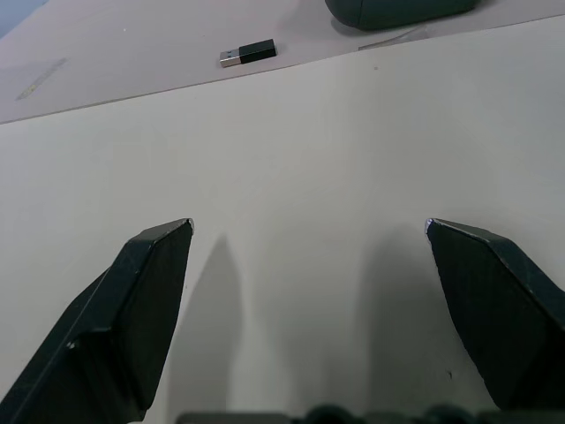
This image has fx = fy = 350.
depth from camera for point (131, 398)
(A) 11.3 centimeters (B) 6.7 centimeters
B
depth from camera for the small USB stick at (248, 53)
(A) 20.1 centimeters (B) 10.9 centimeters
A
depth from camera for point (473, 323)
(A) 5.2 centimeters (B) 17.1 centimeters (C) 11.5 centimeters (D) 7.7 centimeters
D
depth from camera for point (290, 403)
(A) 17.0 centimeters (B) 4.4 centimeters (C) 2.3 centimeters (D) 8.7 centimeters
D
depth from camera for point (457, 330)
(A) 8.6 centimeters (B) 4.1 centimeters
A
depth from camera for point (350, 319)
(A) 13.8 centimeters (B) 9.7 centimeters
B
